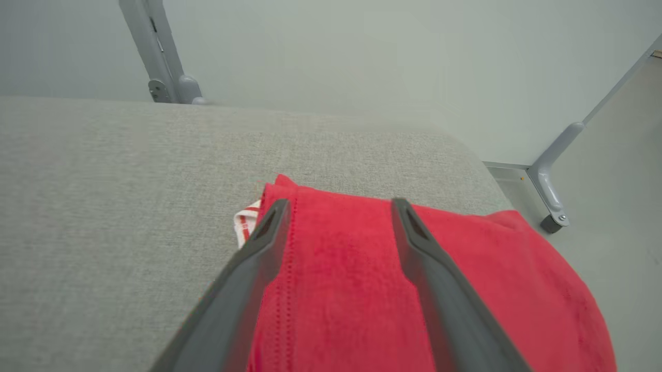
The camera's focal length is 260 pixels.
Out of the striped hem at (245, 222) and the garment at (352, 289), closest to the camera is the garment.
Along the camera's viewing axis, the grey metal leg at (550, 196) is 71.9 centimeters out.
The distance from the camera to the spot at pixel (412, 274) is 8.3 centimeters.
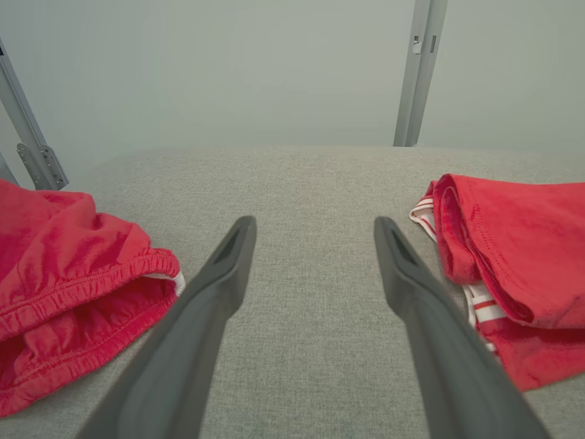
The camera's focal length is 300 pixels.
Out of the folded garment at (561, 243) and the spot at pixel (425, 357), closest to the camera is the spot at pixel (425, 357).
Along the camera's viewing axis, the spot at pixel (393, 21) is 61.8 centimeters out.
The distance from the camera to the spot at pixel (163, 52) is 69.5 centimeters.
